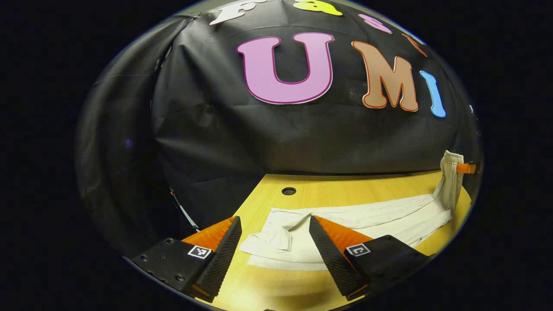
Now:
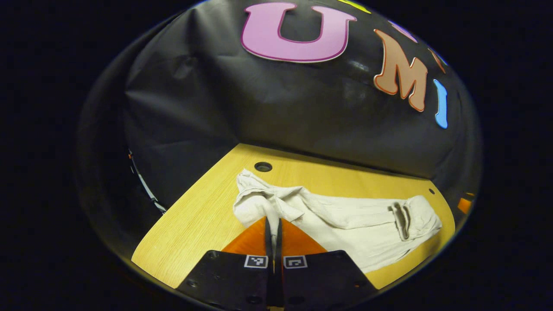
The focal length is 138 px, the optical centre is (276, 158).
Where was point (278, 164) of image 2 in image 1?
[300, 187]
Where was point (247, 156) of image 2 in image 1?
[274, 184]
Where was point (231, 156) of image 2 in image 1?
[261, 186]
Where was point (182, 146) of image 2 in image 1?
[217, 181]
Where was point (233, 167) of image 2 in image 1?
[264, 195]
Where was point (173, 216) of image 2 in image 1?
hidden
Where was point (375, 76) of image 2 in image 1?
[363, 96]
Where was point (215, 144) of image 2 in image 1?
[246, 177]
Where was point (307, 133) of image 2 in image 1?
[319, 158]
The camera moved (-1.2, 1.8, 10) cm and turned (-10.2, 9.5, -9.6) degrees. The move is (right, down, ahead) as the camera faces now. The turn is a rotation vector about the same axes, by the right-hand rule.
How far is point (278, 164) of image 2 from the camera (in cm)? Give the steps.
Same point in image 1: (300, 187)
Lens distortion: small
Corrected for the turn = (300, 187) rotated by (10.2, -9.5, 9.6) degrees = (274, 163)
Shift in x = 274 - 278 = -4 px, too small to triangulate
Depth by eye ~ 42.5 cm
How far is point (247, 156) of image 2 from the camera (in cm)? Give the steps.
Same point in image 1: (274, 184)
Lens distortion: small
Corrected for the turn = (274, 184) rotated by (10.2, -9.5, 9.6) degrees = (249, 157)
Shift in x = 249 - 247 = 2 px, too small to triangulate
Depth by eye ~ 45.3 cm
